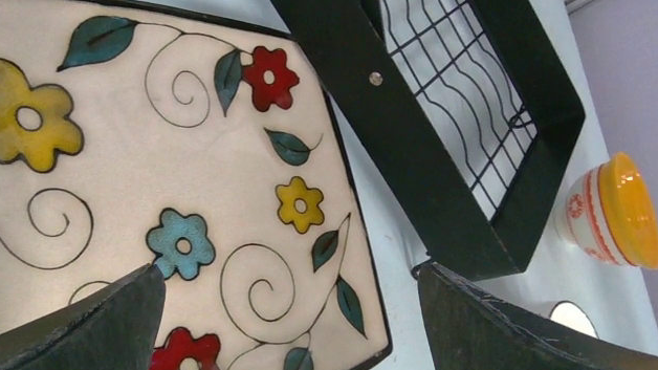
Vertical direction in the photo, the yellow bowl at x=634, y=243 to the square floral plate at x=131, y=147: up.
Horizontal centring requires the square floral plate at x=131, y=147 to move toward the right.
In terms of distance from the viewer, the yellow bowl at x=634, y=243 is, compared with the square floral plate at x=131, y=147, farther.
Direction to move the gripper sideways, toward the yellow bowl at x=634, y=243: right.
